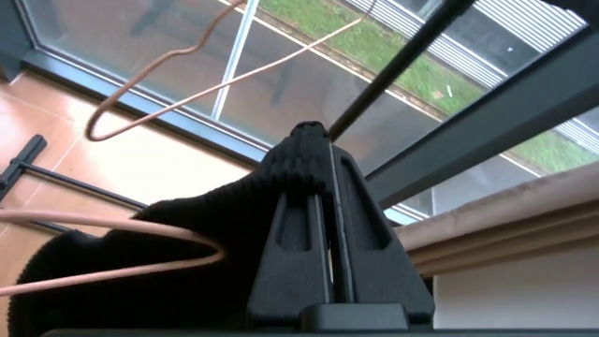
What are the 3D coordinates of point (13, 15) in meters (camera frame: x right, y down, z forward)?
(-0.949, -0.497, 0.982)

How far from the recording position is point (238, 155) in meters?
1.334

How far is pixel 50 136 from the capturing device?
3.408 ft

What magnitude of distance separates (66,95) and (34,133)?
0.184 meters

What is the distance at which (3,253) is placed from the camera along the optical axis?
0.864 metres

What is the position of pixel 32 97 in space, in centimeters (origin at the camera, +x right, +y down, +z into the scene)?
(-96.3, -24.5, 106.3)

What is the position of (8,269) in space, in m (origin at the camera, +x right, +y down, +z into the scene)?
(-0.846, 0.298, 0.856)

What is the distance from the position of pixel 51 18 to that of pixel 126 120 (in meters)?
0.404

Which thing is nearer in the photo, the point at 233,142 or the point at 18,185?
the point at 18,185

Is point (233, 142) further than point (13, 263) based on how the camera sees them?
Yes

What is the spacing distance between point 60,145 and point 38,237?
320 millimetres

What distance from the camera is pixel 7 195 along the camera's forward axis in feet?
3.016

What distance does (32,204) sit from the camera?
93.8 centimetres

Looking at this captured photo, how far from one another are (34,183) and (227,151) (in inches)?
26.26

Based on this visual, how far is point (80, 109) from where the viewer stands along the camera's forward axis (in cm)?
111.7

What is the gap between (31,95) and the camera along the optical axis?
106.3cm

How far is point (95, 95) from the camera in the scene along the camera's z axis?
45.02 inches

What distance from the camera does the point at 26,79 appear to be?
1078 mm

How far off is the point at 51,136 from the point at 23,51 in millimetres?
332

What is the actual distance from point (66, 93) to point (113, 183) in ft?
1.332
